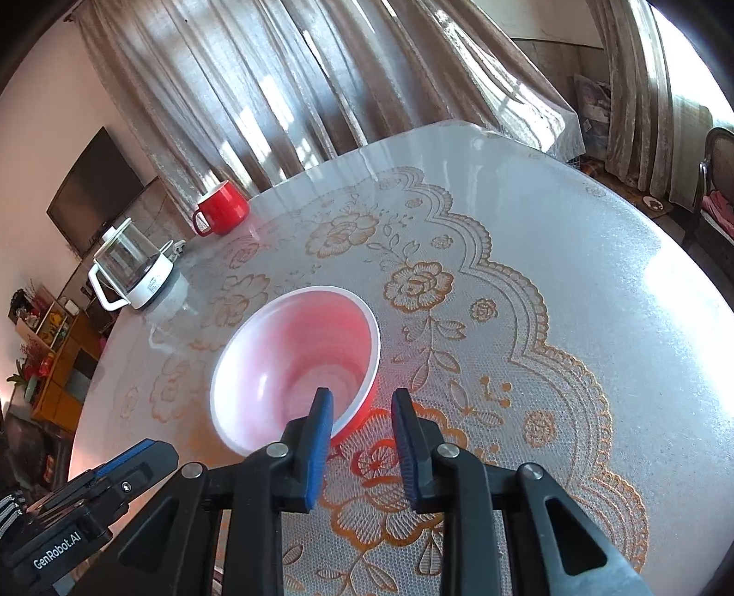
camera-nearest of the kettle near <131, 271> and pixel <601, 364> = pixel <601, 364>
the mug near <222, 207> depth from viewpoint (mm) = 478
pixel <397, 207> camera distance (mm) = 328
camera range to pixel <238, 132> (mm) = 1288
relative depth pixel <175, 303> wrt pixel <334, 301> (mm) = 227
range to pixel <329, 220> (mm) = 366
